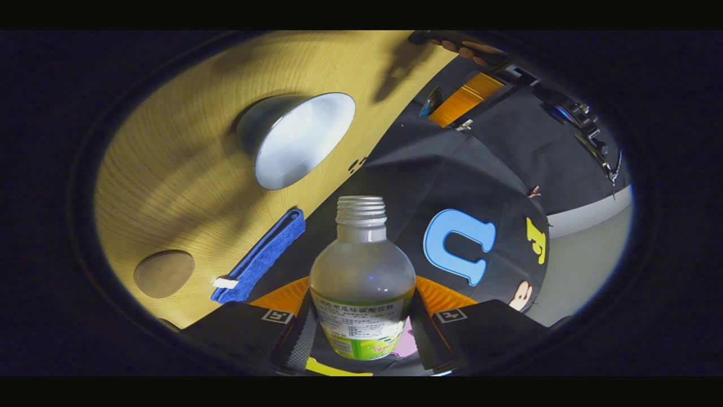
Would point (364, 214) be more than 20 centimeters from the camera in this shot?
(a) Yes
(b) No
b
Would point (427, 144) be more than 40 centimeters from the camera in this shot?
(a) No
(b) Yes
b
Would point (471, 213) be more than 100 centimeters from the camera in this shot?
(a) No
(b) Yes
a
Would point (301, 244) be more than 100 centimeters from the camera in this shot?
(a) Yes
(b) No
b
